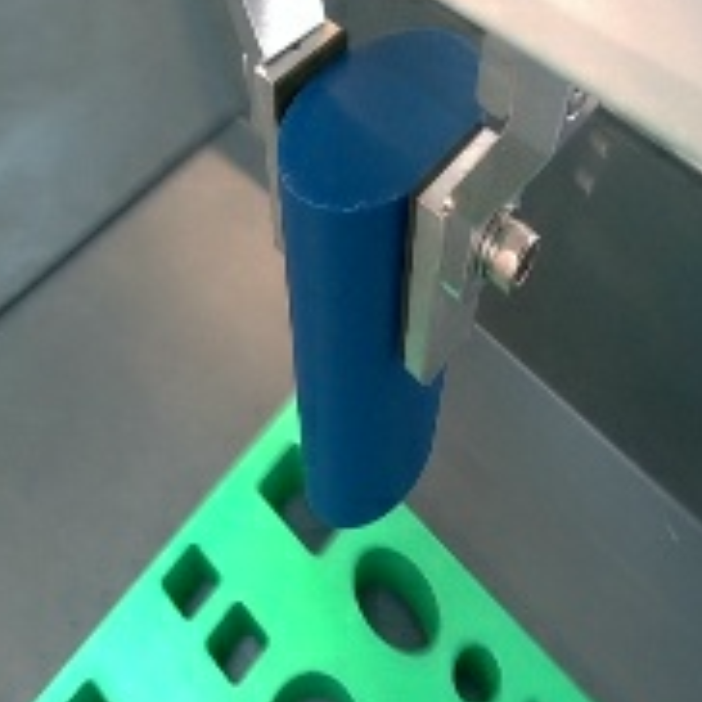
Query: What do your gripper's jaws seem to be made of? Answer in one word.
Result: Metal
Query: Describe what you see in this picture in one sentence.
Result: Two metal gripper jaws hold a dark blue, rounded peg upright above a bright green board with square and round holes, over a grey surface.
Query: Of the peg at x=356, y=337 and the point at x=167, y=9, is the latter farther from the camera? Answer in JSON.
Result: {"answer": true}
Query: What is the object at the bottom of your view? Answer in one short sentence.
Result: It is a green board with square and rounded holes in it.
Query: The point at x=445, y=696 — depth (centimeters)? Answer in JSON.
Result: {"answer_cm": 30.9}
Query: The point at x=414, y=541 or the point at x=391, y=333: which one is farther away from the camera? Answer in JSON.
Result: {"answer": "point at x=414, y=541"}
Query: Please tell me whether the point at x=399, y=464 or the point at x=696, y=557 is farther from the camera. Answer in JSON.
Result: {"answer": "point at x=696, y=557"}
